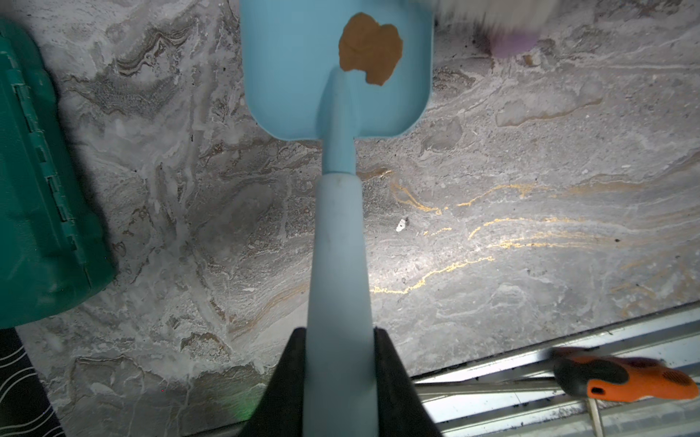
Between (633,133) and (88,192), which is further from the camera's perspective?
(88,192)

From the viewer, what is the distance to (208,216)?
0.733 ft

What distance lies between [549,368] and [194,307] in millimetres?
315

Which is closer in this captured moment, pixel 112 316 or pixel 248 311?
pixel 248 311

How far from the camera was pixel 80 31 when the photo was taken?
22.0 centimetres

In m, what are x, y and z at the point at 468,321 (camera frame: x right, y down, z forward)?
(0.102, 0.089, 0.203)

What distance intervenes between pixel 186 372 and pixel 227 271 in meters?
0.115

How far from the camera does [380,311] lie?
0.212 metres

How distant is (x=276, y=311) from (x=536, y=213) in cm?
23.0

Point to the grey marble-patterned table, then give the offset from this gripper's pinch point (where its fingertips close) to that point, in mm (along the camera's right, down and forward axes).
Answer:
(530,265), offset (145, -7, 96)

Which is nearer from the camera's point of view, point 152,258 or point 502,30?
point 502,30

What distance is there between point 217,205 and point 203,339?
0.127 m

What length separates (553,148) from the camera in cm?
18.0

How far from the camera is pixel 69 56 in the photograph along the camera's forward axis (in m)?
0.224

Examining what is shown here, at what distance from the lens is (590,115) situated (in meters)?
0.174

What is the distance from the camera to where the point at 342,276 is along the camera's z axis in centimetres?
8.2

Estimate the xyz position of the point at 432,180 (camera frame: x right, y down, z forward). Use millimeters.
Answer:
(70, -20, 194)

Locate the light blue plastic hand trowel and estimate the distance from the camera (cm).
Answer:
(337, 94), 10.5 cm

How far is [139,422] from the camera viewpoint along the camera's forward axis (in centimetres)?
26.2
